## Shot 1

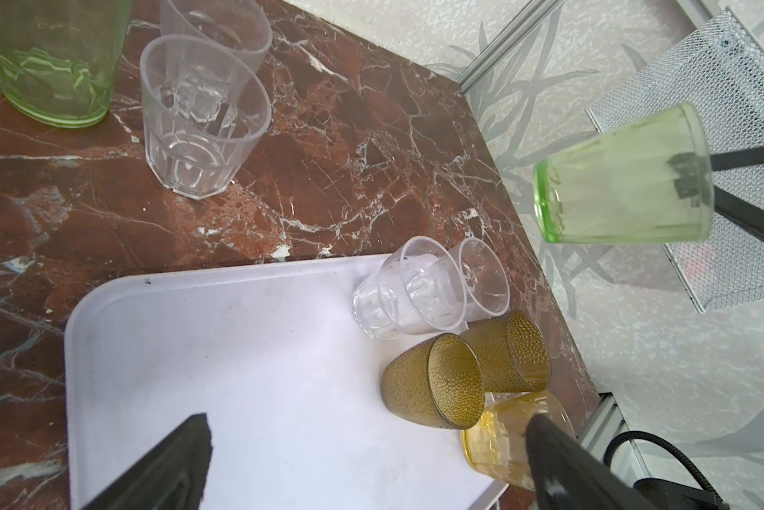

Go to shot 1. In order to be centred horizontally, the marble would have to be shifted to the right.
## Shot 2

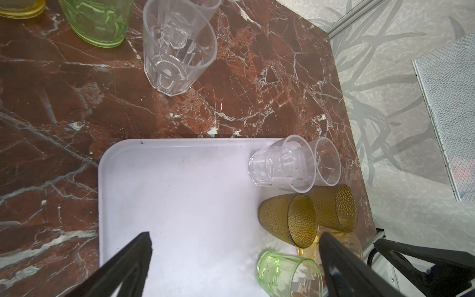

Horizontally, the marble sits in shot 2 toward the left.
